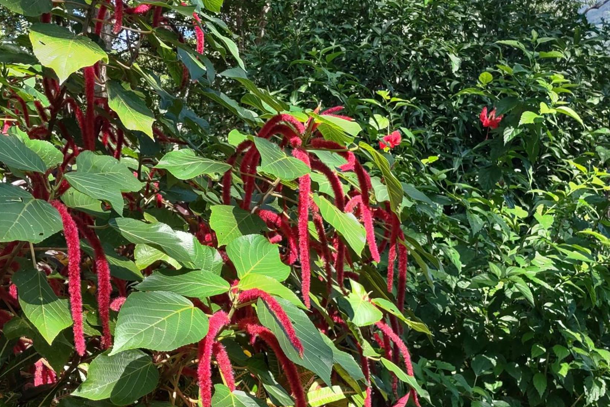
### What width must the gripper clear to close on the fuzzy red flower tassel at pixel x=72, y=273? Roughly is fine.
2 centimetres.

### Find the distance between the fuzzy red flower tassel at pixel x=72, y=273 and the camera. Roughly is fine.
147 centimetres.

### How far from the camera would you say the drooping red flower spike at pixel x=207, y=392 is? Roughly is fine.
146 centimetres.

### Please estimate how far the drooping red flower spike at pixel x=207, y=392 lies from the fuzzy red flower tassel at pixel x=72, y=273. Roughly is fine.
32 centimetres.

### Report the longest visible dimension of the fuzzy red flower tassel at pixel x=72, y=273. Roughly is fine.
27 centimetres.

